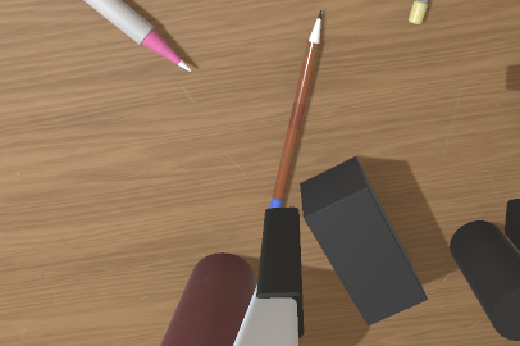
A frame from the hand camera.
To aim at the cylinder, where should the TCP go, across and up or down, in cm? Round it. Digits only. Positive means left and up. -9, -11
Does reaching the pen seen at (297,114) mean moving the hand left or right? left
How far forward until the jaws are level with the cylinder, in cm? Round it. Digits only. 12
